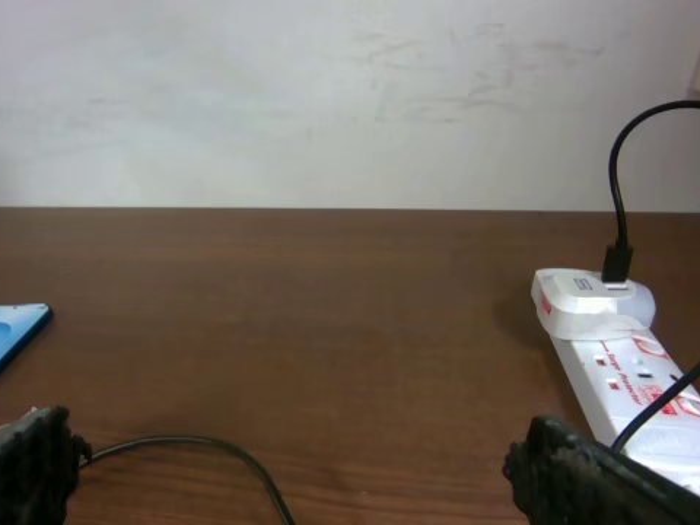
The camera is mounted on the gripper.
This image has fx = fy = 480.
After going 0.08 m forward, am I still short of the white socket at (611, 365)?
yes
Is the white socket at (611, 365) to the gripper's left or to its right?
right
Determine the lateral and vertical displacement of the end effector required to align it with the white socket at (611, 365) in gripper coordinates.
right: 0.204 m, down: 0.120 m
